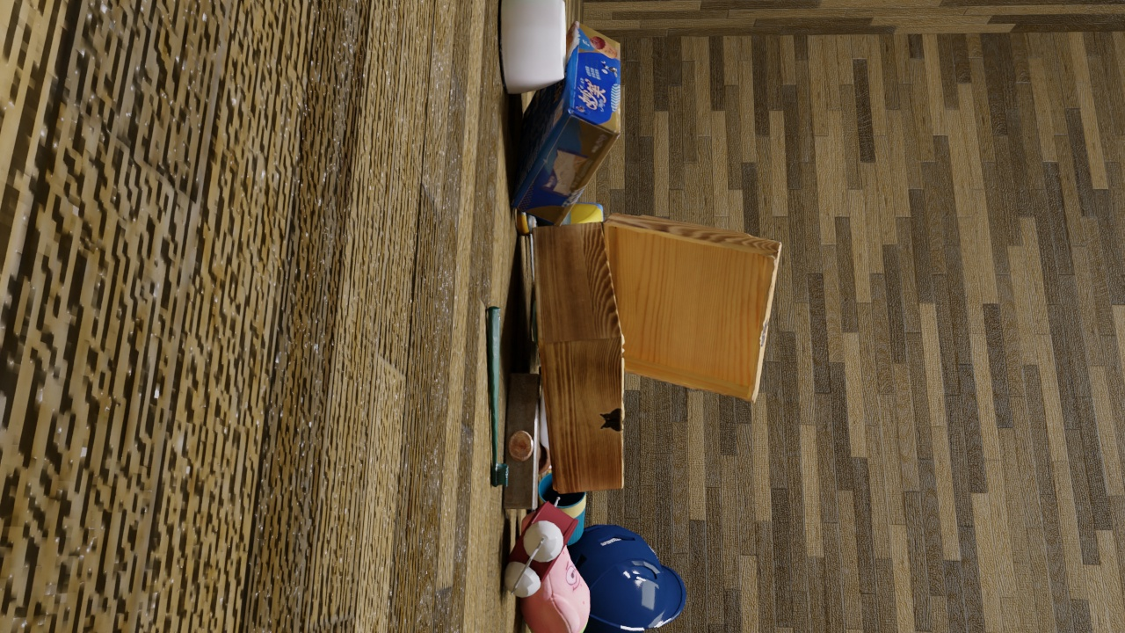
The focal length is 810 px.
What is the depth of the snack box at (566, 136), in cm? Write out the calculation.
Edges: (616, 41), (521, 213)
Real size parallel to the image plane ≈ 23.9 cm
Size in pixels = √((616 - 521)² + (213 - 41)²) = 196 px
Distance from the camera = focal length · real size / size in pixels = 810 · 23.9 / 196 = 98.8 cm
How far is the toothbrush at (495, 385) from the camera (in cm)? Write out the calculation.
Edges: (494, 305), (499, 485)
Real size parallel to the image plane ≈ 17.9 cm
Size in pixels = √((499 - 494)² + (485 - 305)²) = 180 px
Distance from the camera = focal length · real size / size in pixels = 810 · 17.9 / 180 = 80.5 cm
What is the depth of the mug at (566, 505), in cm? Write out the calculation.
Edges: (545, 474), (582, 535)
Real size parallel to the image plane ≈ 12.5 cm
Size in pixels = √((582 - 545)² + (535 - 474)²) = 71 px
Distance from the camera = focal length · real size / size in pixels = 810 · 12.5 / 71 = 142.6 cm
